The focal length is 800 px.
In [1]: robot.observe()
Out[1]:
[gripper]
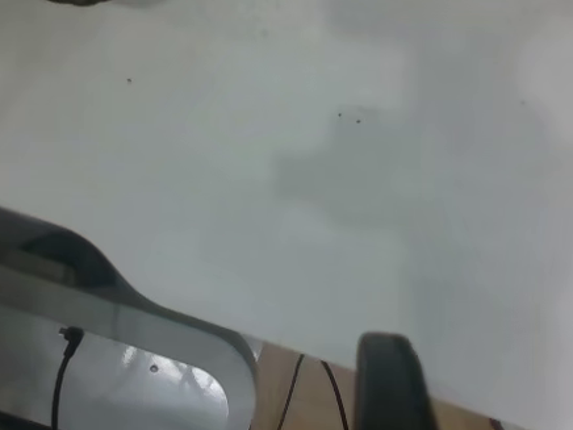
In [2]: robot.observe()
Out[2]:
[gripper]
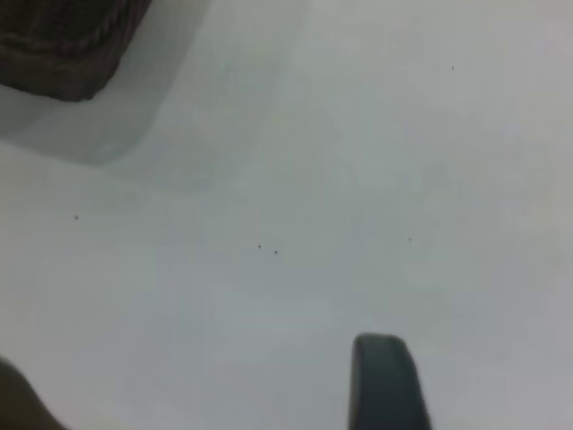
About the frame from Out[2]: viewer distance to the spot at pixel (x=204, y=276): 44.5 centimetres
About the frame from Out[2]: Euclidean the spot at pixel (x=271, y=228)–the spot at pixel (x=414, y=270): 8.4 centimetres
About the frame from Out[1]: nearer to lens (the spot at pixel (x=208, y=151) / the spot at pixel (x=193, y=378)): the spot at pixel (x=208, y=151)
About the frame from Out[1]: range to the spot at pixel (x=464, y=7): 38.3 centimetres
